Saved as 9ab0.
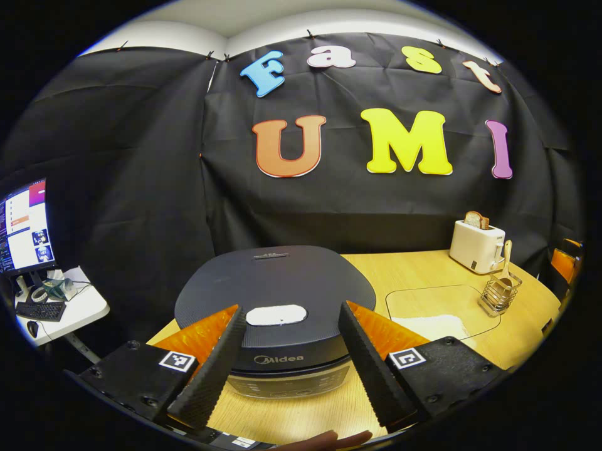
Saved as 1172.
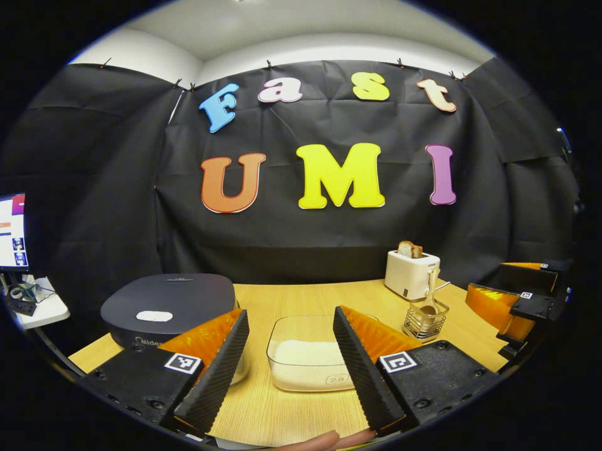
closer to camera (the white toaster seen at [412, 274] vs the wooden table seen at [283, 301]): white toaster
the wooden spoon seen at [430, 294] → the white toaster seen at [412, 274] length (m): 0.179
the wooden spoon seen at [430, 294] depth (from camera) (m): 0.361
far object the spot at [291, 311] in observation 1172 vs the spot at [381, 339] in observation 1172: spot at [291, 311] in observation 1172
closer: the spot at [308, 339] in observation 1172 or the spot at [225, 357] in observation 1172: spot at [225, 357] in observation 1172
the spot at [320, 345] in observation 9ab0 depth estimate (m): 0.121
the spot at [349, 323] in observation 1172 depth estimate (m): 0.114
